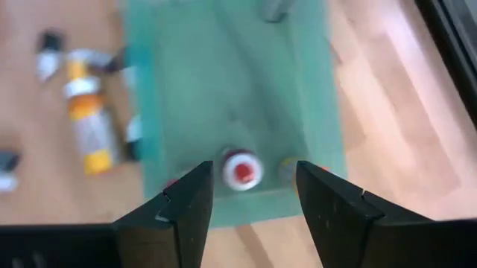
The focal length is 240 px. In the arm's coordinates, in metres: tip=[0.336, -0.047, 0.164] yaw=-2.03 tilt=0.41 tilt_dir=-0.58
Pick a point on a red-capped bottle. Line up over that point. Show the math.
Red-capped bottle: at (242, 170)
Spot straight below the gripper: (246, 162)
Error right in the image ≈ -0.004 m
Error up in the image ≈ -0.006 m
Image right, in the arm's axes = (cos(yaw), sin(yaw)) = (cos(-2.03), sin(-2.03)) = (-0.443, -0.896)
Image up, in the arm's axes = (-sin(yaw), cos(yaw)) = (0.896, -0.443)
Move = error right * image right + error up * image up = -0.004 * (-0.443, -0.896) + (-0.006) * (0.896, -0.443) = (-0.004, 0.006) m
New position = tip + move = (0.336, -0.047) + (-0.004, 0.006) = (0.332, -0.041) m
Length of the move = sqrt((-0.004)^2 + 0.006^2) = 0.007 m
Lined up before the move (within 0.02 m)? 0.007 < 0.02, so yes
